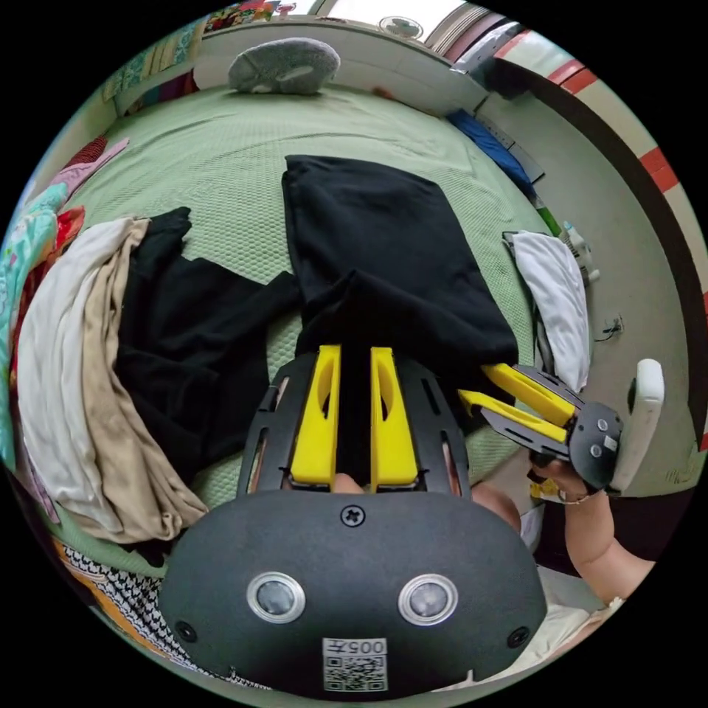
Query: What's the length of the vector from the black short sleeve @ (383, 250) to the spot at pixel (285, 317)? A rough figure will do. Tell me briefly.
Result: About 155 mm apart.
Query: What's the length of the vector from the spot at pixel (299, 251) to the spot at pixel (290, 305)? A rough figure will do. Tell me briefly.
Result: About 72 mm apart.
Query: What's the length of the vector from the spot at pixel (281, 313) to the spot at pixel (195, 243)? A rough figure will do. Tell me briefly.
Result: About 149 mm apart.
Query: What's the length of the vector from the spot at pixel (515, 225) to the spot at pixel (188, 341)? A rough figure will do. Tell me briefly.
Result: About 806 mm apart.
Query: How far back from the lens is the spot at pixel (285, 317)? A rough figure will do. Tell me briefly.
Result: It's about 204 mm away.
